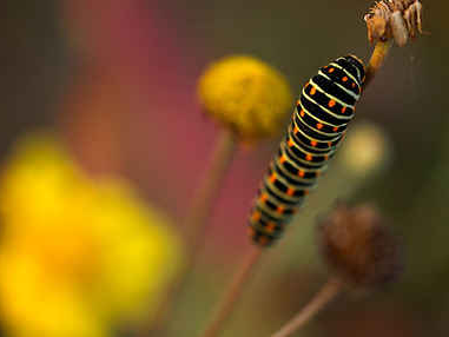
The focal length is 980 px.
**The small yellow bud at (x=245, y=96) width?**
~1.6 centimeters

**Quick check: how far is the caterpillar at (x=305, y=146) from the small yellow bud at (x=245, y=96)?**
~2.3 centimeters

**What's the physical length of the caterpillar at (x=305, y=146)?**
~3.1 centimeters

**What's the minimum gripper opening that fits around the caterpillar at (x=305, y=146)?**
~0.7 centimeters

